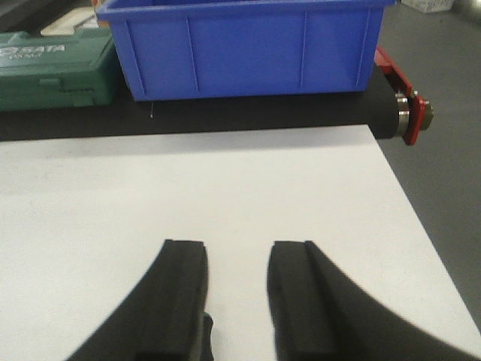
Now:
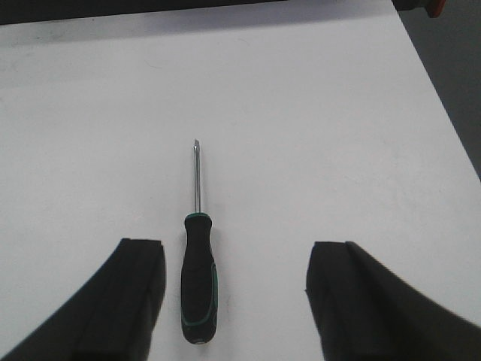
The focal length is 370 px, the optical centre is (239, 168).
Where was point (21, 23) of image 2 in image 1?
[56, 139]
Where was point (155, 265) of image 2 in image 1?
on the gripper
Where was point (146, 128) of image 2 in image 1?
[158, 233]
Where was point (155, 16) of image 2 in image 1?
[173, 137]
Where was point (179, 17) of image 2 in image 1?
[193, 139]
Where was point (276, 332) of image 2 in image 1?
out of view
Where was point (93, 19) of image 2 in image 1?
[119, 138]
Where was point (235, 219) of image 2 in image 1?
[236, 323]
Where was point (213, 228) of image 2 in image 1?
[215, 330]
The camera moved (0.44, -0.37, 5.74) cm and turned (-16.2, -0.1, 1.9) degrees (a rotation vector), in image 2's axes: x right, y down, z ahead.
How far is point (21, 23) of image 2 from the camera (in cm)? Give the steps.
Match in image 1: (56, 139)
Lens distortion: small
Without the rotation = (56, 139) rotated by (16.2, 0.1, -1.9) degrees = (43, 35)
Disparity in x = 43 - 21 = 22 px
Pixels from centre = 43 - 239 = -196 px
Depth = (focal length * move right - pixels from centre * move ahead) / disparity = (370 * 0.44 - (-196) * 5.74) / 22 = (162.8 - (-1125.04)) / 22 = 1287.84 / 22 = 58.5 cm
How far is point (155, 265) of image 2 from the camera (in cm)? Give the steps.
Match in image 1: it moves with the camera, so can't triangulate
Depth by eye: about 9.7 cm
